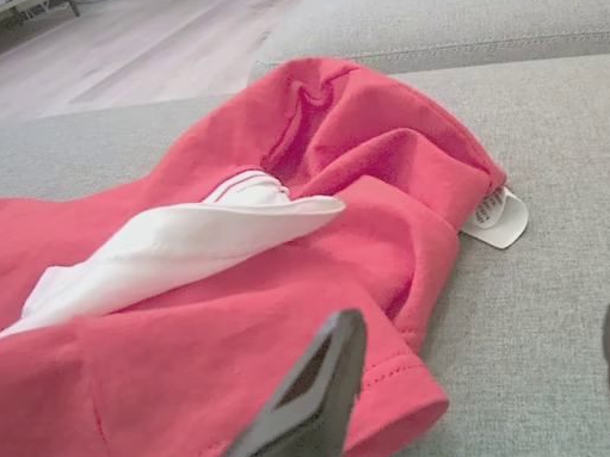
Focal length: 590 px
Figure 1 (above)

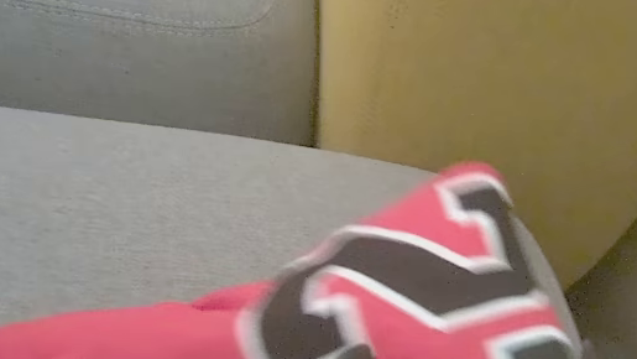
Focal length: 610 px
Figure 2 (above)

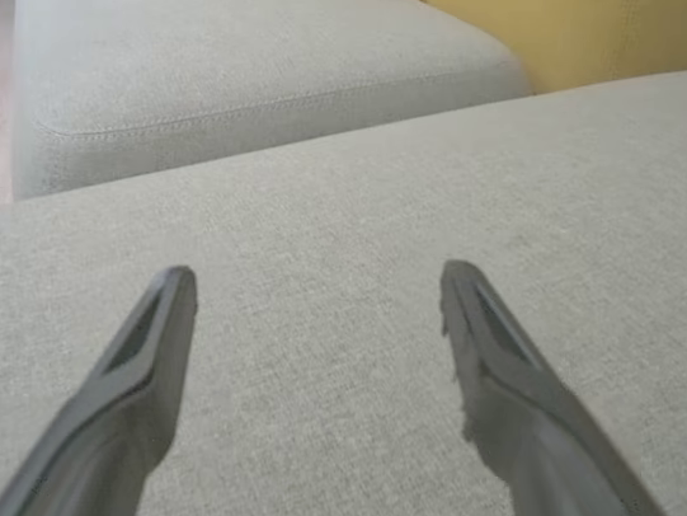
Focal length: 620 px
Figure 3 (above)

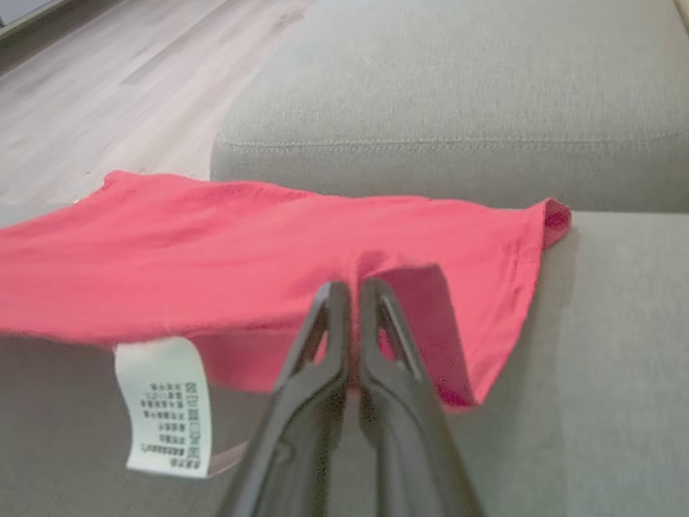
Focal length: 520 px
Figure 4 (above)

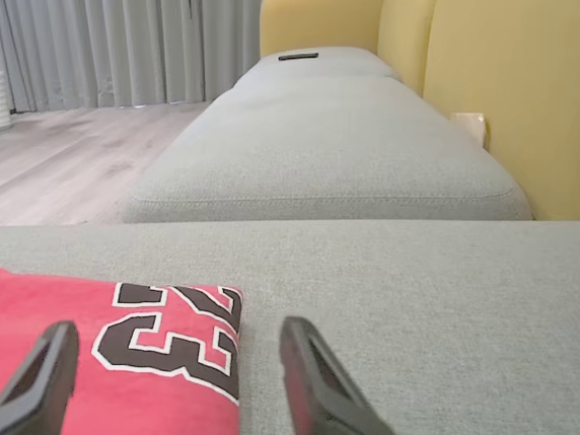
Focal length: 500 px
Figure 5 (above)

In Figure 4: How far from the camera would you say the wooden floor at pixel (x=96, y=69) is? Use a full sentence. From the lens, the wooden floor at pixel (x=96, y=69) is about 1.969m away.
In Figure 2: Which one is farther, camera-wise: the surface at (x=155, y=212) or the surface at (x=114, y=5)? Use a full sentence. When the surface at (x=155, y=212) and the surface at (x=114, y=5) are compared by camera distance, the farther is the surface at (x=114, y=5).
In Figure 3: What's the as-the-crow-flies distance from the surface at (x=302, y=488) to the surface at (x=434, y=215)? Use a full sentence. The surface at (x=434, y=215) lies at a distance from the surface at (x=302, y=488) of about 0.163m.
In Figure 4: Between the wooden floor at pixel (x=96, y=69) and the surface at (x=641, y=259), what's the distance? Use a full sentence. From the wooden floor at pixel (x=96, y=69) to the surface at (x=641, y=259) it is 2.146m.
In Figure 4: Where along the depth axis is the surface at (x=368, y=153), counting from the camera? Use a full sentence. The distance from the camera to the surface at (x=368, y=153) is 0.531m.
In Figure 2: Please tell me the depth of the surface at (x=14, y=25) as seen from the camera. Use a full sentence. The range from the camera to the surface at (x=14, y=25) is 0.483m.
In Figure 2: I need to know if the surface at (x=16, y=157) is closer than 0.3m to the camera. nope
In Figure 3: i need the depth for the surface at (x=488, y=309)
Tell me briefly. The surface at (x=488, y=309) appears at a camera distance of 0.091m.
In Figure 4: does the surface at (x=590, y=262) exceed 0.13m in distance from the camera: yep
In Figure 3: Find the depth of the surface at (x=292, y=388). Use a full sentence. The camera sees the surface at (x=292, y=388) at a depth of 0.218m.
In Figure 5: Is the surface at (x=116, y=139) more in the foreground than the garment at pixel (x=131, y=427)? nope
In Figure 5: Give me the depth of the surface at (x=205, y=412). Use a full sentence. Judging by eye, the surface at (x=205, y=412) is 0.197m from the camera.
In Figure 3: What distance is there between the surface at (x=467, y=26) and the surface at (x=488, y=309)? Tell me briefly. The surface at (x=467, y=26) and the surface at (x=488, y=309) are 0.749m apart.
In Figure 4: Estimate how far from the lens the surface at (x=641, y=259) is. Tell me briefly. The surface at (x=641, y=259) is at a depth of 0.300m.
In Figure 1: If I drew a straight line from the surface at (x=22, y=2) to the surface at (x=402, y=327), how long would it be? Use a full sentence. distance from the surface at (x=22, y=2) to the surface at (x=402, y=327) is roughly 3.118m
